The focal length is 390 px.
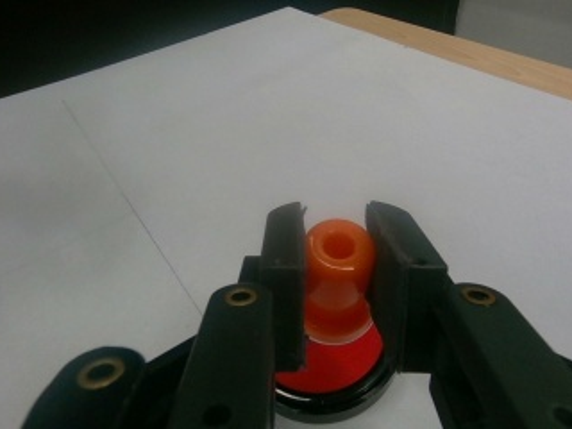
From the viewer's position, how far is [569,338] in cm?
15.3

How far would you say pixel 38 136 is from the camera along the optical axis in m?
0.32

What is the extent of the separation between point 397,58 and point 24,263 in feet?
1.09

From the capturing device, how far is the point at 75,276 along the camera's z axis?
208mm

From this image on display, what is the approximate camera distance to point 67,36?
16.26 inches

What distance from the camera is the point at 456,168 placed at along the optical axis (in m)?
0.24

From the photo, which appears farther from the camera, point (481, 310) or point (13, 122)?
point (13, 122)

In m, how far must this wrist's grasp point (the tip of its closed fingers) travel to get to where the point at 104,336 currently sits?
0.13

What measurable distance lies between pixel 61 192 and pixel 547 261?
28.9cm

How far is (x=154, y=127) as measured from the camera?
0.31 meters

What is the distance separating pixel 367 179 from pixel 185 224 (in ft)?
0.37

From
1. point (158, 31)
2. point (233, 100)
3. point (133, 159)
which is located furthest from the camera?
point (158, 31)

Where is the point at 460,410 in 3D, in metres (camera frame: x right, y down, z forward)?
(0.029, 0.033, 0.063)

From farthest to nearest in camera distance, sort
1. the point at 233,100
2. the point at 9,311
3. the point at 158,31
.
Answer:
1. the point at 158,31
2. the point at 233,100
3. the point at 9,311

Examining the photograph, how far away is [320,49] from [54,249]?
297 millimetres

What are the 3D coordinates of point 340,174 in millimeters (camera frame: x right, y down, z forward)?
(35, -26, 245)

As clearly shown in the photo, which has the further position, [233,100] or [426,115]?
[233,100]

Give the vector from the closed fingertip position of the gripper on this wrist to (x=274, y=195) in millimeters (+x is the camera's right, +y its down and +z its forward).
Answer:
(-20, -18, 125)

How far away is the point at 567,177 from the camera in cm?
22.0

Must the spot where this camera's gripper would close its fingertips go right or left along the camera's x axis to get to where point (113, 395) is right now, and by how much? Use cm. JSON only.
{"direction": "left", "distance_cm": 3.7}

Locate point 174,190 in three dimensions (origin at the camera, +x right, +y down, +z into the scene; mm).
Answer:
(-71, -15, 252)

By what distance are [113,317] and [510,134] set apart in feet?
0.87

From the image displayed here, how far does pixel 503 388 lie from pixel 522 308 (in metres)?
0.14

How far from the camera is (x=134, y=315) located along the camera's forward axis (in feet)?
0.61

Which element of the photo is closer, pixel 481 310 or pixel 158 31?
pixel 481 310

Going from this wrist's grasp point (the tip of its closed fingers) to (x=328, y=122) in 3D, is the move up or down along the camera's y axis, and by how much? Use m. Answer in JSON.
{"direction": "up", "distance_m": 0.075}

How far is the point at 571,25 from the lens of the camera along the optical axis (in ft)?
4.07
